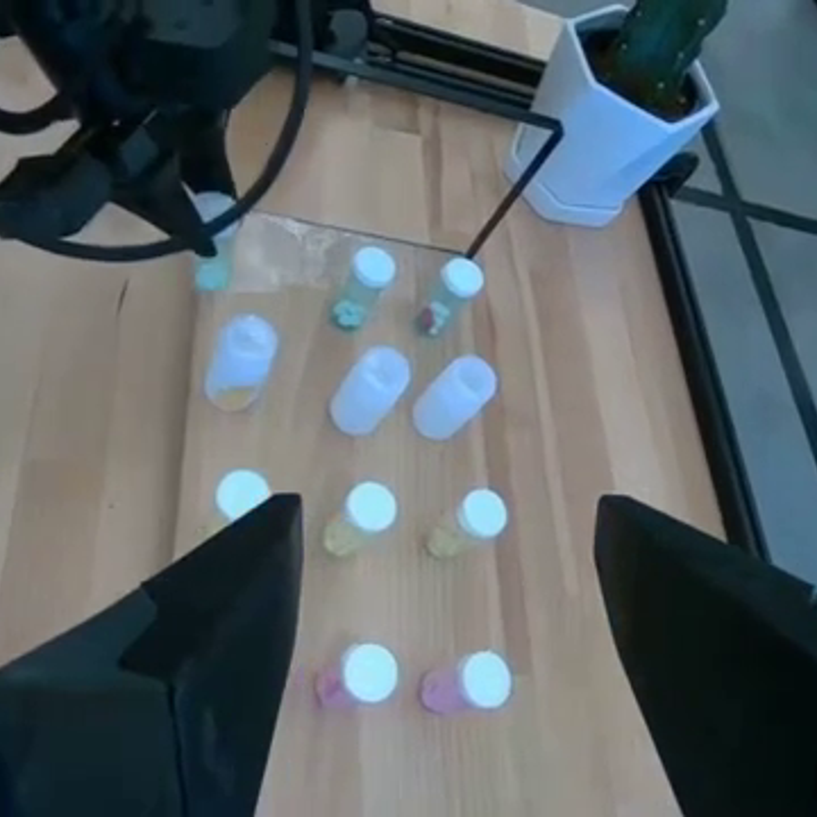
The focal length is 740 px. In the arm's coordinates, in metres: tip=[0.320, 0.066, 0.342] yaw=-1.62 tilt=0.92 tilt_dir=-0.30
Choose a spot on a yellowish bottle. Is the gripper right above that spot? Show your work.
Yellowish bottle: pixel (470, 529)
Going straight down, the gripper lands at: (201, 745)
Offset right in the picture ≈ 0.122 m
Offset up in the picture ≈ 0.103 m
Picture right, in the arm's axes = (cos(yaw), sin(yaw)) = (cos(-1.62), sin(-1.62)) = (-0.049, -0.999)
Picture up, in the arm's axes = (-sin(yaw), cos(yaw)) = (0.999, -0.049)
Move = offset right * picture right + offset up * picture up = 0.122 * (-0.049, -0.999) + 0.103 * (0.999, -0.049) = (0.097, -0.127) m
Goal = tip + move = (0.320, 0.066) + (0.097, -0.127) = (0.417, -0.061) m
Distance to move = sqrt(0.097^2 + (-0.127)^2) = 0.160 m
Lined up (within 0.02 m)? 0.160 >= 0.02, so no
